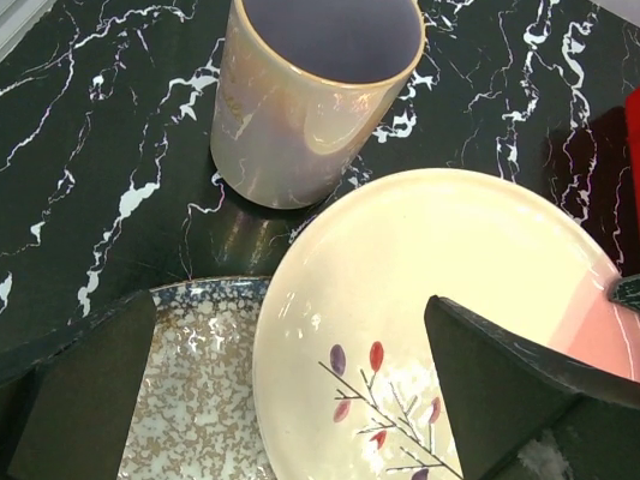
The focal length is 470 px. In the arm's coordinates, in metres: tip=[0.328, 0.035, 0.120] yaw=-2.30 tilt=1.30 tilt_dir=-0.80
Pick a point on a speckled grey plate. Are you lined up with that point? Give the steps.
Speckled grey plate: pixel (196, 473)
Spot straight below the gripper: (252, 353)
Offset right in the picture ≈ -0.019 m
Offset up in the picture ≈ -0.051 m
Picture right, in the arm's axes = (cos(yaw), sin(yaw)) = (cos(-2.30), sin(-2.30)) = (-0.666, -0.746)
Picture up, in the arm's axes = (-sin(yaw), cos(yaw)) = (0.746, -0.666)
Move = offset right × picture right + offset up × picture up = -0.019 × (-0.666, -0.746) + (-0.051) × (0.746, -0.666) = (-0.025, 0.048) m
Target = tip + move = (0.328, 0.035) + (-0.025, 0.048) = (0.303, 0.083) m
Length of the move = √((-0.025)² + 0.048²) = 0.054 m
Lined up (within 0.02 m)? 0.054 ≥ 0.02, so no
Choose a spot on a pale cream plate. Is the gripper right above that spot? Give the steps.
Pale cream plate: pixel (353, 417)
Spot straight below the gripper: (252, 353)
Offset right in the picture ≈ 0.053 m
Offset up in the picture ≈ -0.025 m
Picture right, in the arm's axes = (cos(yaw), sin(yaw)) = (cos(-2.30), sin(-2.30)) = (-0.666, -0.746)
Picture up, in the arm's axes = (-sin(yaw), cos(yaw)) = (0.746, -0.666)
Move = offset right × picture right + offset up × picture up = 0.053 × (-0.666, -0.746) + (-0.025) × (0.746, -0.666) = (-0.054, -0.023) m
Target = tip + move = (0.328, 0.035) + (-0.054, -0.023) = (0.274, 0.012) m
Length of the move = √((-0.054)² + (-0.023)²) = 0.059 m
Lined up (within 0.02 m)? 0.059 ≥ 0.02, so no
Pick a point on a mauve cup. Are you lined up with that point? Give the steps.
Mauve cup: pixel (324, 45)
Spot straight below the gripper: (252, 353)
Offset right in the picture ≈ 0.025 m
Offset up in the picture ≈ 0.160 m
Picture right, in the arm's axes = (cos(yaw), sin(yaw)) = (cos(-2.30), sin(-2.30)) = (-0.666, -0.746)
Picture up, in the arm's axes = (-sin(yaw), cos(yaw)) = (0.746, -0.666)
Move = offset right × picture right + offset up × picture up = 0.025 × (-0.666, -0.746) + 0.160 × (0.746, -0.666) = (0.103, -0.125) m
Target = tip + move = (0.328, 0.035) + (0.103, -0.125) = (0.431, -0.090) m
Length of the move = √(0.103² + (-0.125)²) = 0.162 m
Lined up (within 0.02 m)? 0.162 ≥ 0.02, so no
